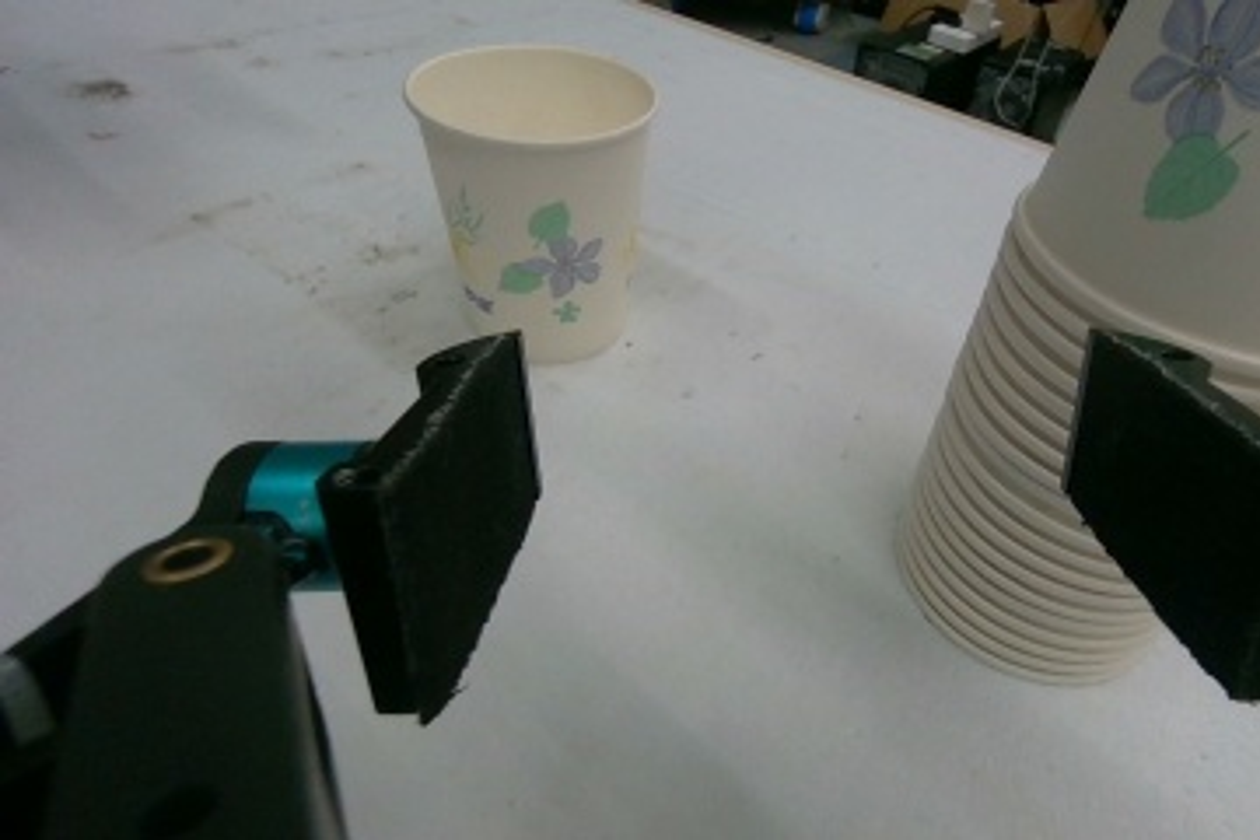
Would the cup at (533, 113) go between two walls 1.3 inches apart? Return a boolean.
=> False
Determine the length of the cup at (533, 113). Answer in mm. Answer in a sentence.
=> Measured end to end, the cup at (533, 113) is approximately 99 millimeters.
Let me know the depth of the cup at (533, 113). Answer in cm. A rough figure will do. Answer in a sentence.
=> The cup at (533, 113) appears at a camera distance of 25 centimeters.
